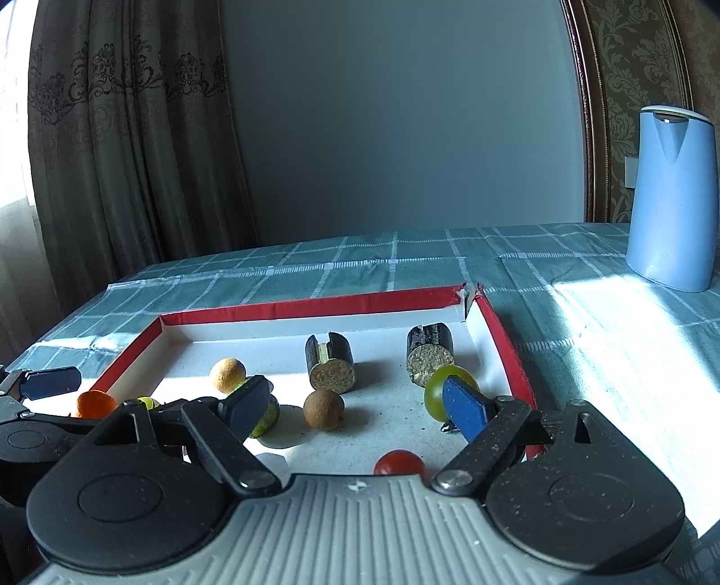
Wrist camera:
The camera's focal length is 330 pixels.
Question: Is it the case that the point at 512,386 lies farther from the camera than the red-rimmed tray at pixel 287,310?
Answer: No.

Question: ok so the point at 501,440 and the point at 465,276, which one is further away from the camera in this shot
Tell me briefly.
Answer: The point at 465,276 is deeper.

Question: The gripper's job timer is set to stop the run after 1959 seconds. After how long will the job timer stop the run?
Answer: It will stop the run after 1959 seconds.

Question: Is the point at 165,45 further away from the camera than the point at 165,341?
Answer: Yes.

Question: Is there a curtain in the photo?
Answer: Yes, there is a curtain on the left side.

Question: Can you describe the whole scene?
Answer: A white box with a red rim sits on a teal checked cloth, holding several small balls and two dark cylindrical pieces, with black gripper parts in front. A light blue jug-like container stands on the right, and a dark patterned curtain hangs on the left. Bright light falls across part of the cloth, and a plain bluish-grey wall fills the background.

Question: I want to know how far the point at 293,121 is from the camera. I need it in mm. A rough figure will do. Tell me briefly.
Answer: Roughly 1082 millimeters.

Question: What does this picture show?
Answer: A black robotic gripper reaches toward a shallow white box with a red rim that holds small round and cylindrical objects.

